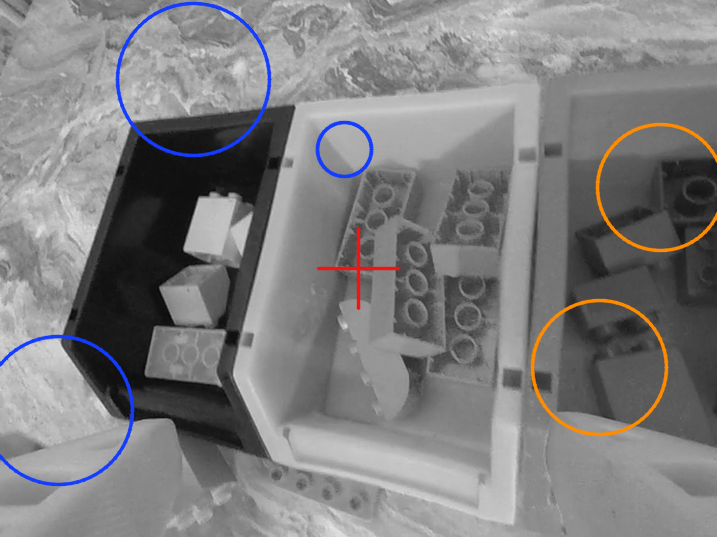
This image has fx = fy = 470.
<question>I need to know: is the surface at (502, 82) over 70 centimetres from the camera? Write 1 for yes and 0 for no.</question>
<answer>0</answer>
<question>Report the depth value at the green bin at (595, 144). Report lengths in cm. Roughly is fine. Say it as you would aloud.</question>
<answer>twenty-one centimetres</answer>
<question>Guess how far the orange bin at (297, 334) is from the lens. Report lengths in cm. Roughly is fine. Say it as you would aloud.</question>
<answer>twenty-three centimetres</answer>
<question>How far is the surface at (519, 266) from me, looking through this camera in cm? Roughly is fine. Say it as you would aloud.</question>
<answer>seventeen centimetres</answer>
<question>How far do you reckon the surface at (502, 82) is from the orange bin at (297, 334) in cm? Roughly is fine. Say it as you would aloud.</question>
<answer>twenty centimetres</answer>
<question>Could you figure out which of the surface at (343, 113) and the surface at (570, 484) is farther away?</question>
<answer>the surface at (343, 113)</answer>
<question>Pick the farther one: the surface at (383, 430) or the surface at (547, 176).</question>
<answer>the surface at (383, 430)</answer>
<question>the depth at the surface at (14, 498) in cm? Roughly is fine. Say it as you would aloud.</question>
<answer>seven centimetres</answer>
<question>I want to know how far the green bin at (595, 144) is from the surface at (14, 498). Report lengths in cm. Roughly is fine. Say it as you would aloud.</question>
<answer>twenty-three centimetres</answer>
